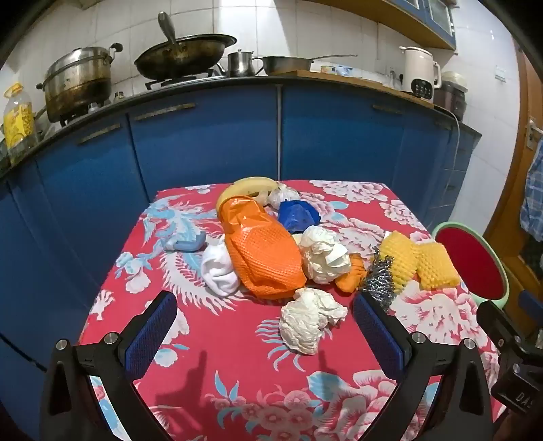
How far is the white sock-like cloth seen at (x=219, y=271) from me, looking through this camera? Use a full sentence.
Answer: The distance between the lens and the white sock-like cloth seen at (x=219, y=271) is 22.1 cm.
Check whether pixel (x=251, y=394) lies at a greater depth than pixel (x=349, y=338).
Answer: no
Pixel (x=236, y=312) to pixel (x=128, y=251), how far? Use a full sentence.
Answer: Pixel (x=128, y=251) lies at a distance from pixel (x=236, y=312) of about 21.9 cm.
